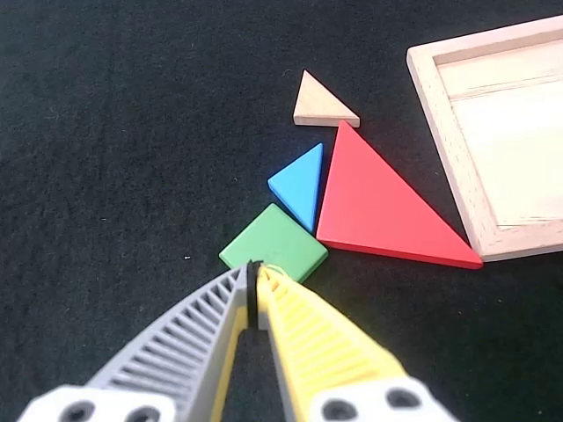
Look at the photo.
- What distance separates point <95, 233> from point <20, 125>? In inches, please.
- 4.1 inches
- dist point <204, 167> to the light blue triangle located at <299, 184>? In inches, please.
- 2.2 inches
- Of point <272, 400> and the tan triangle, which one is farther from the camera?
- the tan triangle
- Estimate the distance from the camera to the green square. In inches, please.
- 6.7 inches
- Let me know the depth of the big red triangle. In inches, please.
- 6.6 inches
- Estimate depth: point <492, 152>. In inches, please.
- 6.8 inches
